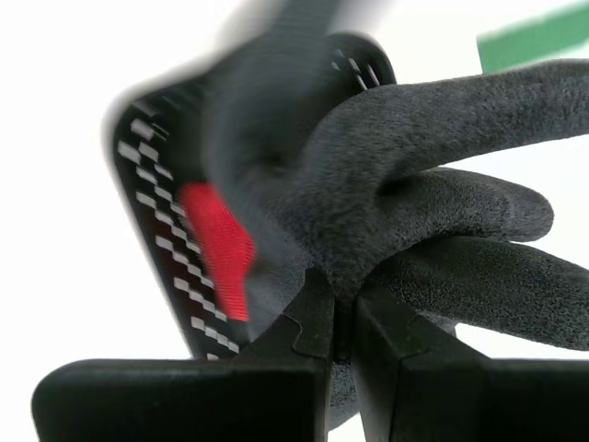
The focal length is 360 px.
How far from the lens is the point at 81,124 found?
0.222 metres

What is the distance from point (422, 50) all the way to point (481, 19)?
3.8cm

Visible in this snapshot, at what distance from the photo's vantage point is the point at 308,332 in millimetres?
64

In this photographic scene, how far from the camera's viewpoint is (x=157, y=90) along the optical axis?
21.7cm

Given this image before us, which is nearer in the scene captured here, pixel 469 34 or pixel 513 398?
pixel 513 398

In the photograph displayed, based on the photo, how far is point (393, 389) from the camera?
60 mm

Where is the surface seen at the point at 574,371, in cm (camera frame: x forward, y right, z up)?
(3.3, 2.6, -1.4)

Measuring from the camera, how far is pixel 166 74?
0.217m

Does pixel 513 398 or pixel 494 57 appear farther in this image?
pixel 494 57

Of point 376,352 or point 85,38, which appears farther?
point 85,38

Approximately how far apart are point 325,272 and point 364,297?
0.059 ft

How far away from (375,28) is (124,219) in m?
0.199

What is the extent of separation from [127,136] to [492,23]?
0.230 meters

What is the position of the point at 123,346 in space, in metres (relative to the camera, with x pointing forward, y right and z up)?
(0.261, -0.126, -0.091)

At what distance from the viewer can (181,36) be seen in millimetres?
213

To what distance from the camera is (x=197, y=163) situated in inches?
8.94

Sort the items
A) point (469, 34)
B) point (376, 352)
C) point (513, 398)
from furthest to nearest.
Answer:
1. point (469, 34)
2. point (376, 352)
3. point (513, 398)

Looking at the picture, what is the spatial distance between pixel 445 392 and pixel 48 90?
264mm

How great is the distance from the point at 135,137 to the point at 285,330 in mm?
197

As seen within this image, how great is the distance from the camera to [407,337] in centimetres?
6.3

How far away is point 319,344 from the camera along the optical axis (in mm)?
60

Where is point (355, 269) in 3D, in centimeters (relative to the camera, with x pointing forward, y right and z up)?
(9.8, 1.6, -1.3)

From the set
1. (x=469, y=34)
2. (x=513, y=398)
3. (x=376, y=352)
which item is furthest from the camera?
(x=469, y=34)
